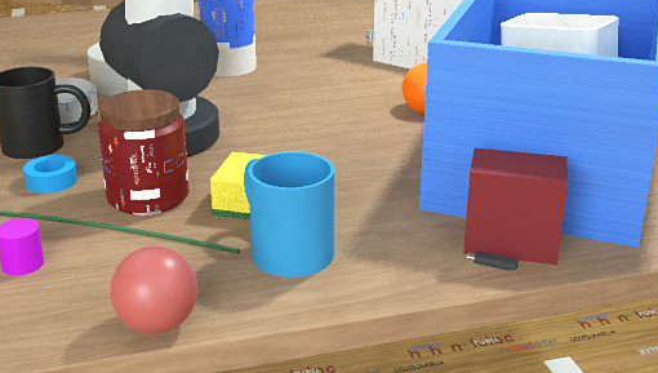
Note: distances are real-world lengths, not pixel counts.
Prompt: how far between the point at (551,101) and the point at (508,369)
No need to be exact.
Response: 115cm

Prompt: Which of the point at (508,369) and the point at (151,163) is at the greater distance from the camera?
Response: The point at (508,369)

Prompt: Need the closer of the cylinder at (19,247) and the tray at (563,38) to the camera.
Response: The cylinder

